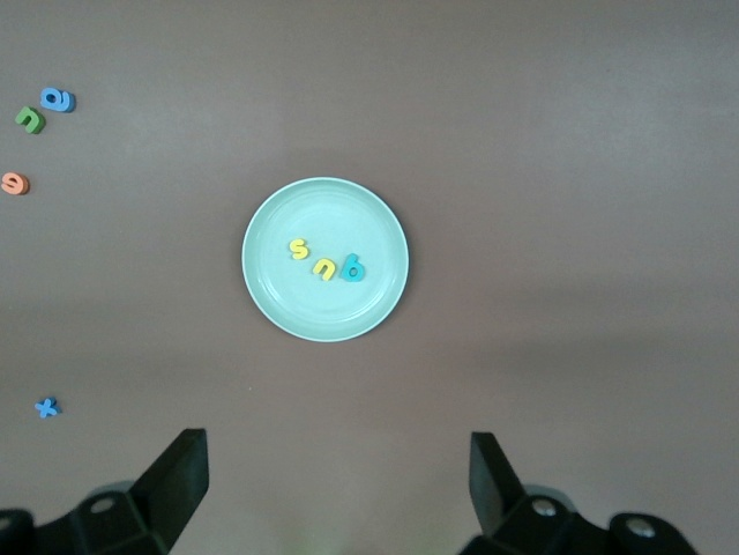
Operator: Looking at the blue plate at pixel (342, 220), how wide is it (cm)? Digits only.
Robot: 19.9
